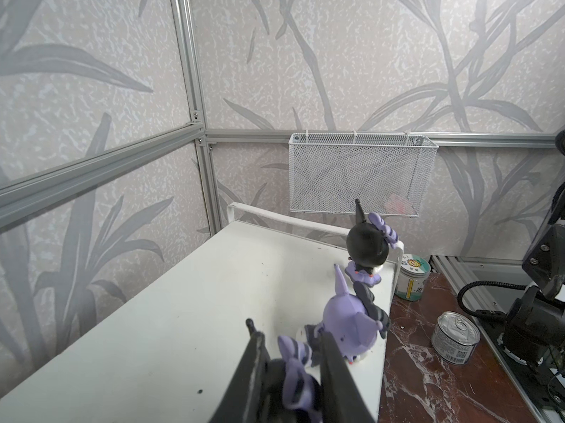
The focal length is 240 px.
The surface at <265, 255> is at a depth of 250 mm.
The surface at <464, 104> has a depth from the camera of 577 mm.
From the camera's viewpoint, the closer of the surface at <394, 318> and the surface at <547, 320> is the surface at <547, 320>.
